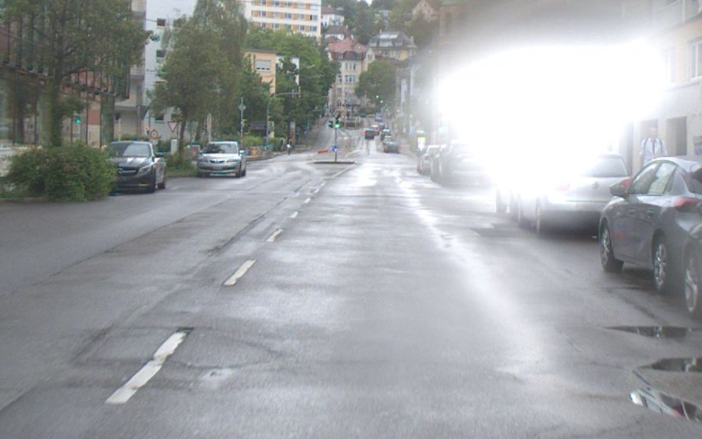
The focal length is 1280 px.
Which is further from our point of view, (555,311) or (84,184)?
(84,184)

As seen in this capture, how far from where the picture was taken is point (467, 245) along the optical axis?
1825 centimetres

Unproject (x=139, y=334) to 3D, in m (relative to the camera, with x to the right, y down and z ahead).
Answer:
(-1.59, 0.82, 9.82)

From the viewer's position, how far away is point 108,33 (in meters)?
34.0

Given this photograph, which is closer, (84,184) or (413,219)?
(413,219)

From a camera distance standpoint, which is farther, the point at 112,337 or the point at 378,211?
the point at 378,211

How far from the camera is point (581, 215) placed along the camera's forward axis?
2118 cm

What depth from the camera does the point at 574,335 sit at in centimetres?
1018

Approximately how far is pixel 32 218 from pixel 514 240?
28.0 ft

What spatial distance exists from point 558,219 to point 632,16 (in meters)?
32.7

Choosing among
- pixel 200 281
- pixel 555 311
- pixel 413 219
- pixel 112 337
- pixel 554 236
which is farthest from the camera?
pixel 413 219

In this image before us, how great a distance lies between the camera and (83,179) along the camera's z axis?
31.7 m

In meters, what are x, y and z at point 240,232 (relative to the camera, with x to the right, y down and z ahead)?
(-1.66, 0.19, 19.56)

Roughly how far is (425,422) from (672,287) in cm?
731

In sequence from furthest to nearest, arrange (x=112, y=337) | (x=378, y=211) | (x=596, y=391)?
(x=378, y=211) → (x=112, y=337) → (x=596, y=391)

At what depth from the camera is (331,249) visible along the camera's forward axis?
17.2 metres

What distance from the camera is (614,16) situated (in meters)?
56.1

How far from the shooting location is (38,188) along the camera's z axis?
31.5 meters

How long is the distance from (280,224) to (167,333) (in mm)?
11540

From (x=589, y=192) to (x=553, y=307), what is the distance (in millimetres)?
9779

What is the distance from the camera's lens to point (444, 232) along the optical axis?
20.6 meters

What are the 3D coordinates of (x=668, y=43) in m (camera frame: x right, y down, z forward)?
(11.73, -6.16, 46.55)

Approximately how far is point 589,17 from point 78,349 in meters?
60.1
